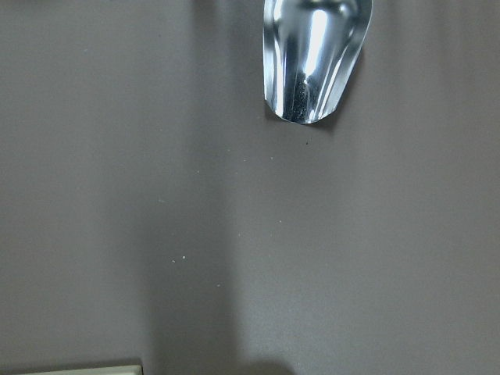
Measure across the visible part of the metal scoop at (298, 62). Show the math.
True size: about 8.7 cm
Endpoints: (263, 62), (355, 62)
Size in the image = 355 - 263 = 92 px
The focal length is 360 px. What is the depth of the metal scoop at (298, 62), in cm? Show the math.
Distance from the camera = focal length * true size / size in the image = 360 * 8.7 / 92 = 34.0 cm
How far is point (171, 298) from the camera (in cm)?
36.1
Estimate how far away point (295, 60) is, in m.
0.35
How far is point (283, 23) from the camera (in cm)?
34.9
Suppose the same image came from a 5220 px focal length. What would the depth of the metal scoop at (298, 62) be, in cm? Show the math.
Distance from the camera = focal length * true size / size in the image = 5220 * 8.7 / 92 = 493.6 cm
